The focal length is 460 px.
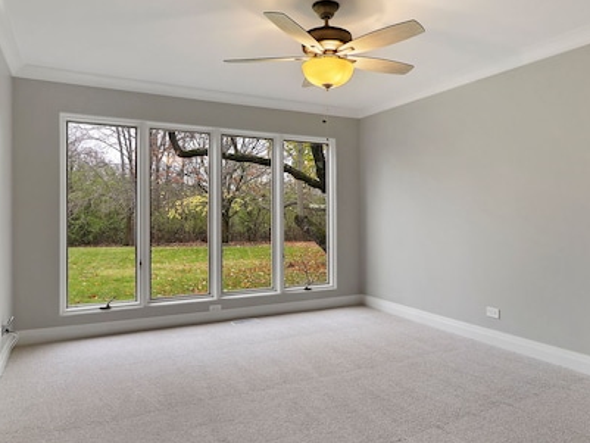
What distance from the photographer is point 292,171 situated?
19.5ft

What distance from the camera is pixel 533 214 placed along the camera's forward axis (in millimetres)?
3873

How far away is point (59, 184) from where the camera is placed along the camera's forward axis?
15.5 ft

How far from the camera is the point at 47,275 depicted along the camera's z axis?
4.67m

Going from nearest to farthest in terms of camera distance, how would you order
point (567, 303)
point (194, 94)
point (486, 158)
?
1. point (567, 303)
2. point (486, 158)
3. point (194, 94)

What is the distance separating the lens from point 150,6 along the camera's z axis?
126 inches

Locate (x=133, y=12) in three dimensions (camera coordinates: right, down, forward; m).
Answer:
(-1.13, -1.48, 3.29)

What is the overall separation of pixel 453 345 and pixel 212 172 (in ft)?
10.7

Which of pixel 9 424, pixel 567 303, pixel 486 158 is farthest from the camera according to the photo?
pixel 486 158

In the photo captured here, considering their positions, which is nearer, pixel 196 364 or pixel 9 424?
pixel 9 424

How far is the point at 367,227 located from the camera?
612 cm

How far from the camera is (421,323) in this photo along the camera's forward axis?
5.09 metres

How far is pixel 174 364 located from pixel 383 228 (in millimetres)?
3072

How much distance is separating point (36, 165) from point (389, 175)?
12.6ft

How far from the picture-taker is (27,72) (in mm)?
4522

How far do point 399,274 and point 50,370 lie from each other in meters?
3.70

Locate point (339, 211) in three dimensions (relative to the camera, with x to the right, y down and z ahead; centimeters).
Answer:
(61, -14, 611)

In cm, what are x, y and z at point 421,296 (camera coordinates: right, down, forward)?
(146, 86, 515)

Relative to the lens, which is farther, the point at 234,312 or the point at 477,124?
the point at 234,312

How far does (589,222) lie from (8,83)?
5057 mm

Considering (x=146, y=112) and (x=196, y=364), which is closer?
(x=196, y=364)

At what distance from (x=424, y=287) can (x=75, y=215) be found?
382 centimetres

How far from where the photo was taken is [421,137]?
16.8 feet
